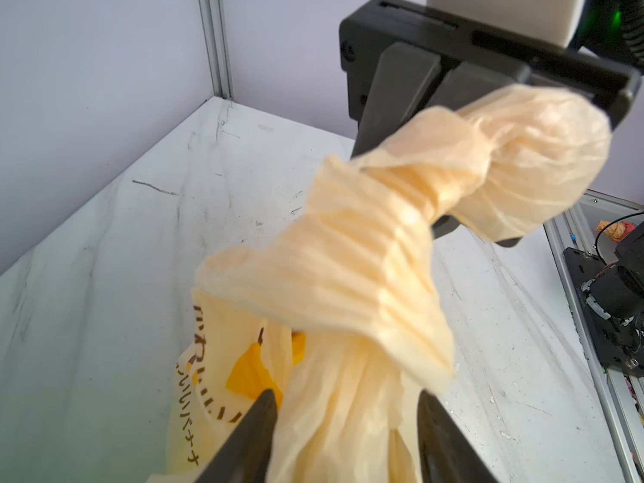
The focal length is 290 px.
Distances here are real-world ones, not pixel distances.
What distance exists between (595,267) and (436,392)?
0.575 m

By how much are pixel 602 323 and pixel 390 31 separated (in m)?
0.515

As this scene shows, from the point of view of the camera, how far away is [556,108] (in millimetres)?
67

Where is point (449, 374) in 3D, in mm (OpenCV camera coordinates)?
(36, 35, 77)

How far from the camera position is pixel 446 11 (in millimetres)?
105

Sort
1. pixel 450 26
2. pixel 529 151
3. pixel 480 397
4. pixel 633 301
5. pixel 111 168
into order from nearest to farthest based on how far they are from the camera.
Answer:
pixel 529 151 < pixel 450 26 < pixel 480 397 < pixel 633 301 < pixel 111 168

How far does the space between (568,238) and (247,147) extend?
620mm

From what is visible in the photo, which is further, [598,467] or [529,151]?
[598,467]

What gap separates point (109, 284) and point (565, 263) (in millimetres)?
672

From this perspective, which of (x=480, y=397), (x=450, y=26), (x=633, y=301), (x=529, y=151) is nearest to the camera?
(x=529, y=151)

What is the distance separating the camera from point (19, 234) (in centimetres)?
37.9

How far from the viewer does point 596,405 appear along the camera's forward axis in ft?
1.047

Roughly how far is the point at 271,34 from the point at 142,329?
53.8cm

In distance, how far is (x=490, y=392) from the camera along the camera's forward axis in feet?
1.049

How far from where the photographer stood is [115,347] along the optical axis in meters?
0.317

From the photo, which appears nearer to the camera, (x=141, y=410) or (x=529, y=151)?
(x=529, y=151)

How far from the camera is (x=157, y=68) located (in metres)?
0.508

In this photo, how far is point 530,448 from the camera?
288 millimetres

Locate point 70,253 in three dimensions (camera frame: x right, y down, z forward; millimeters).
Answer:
(-299, 14, 378)

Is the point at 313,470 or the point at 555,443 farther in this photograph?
the point at 555,443

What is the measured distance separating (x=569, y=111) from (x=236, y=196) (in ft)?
1.463

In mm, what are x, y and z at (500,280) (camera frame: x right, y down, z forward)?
(278, 57, 422)

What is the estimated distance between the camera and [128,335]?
32.5cm
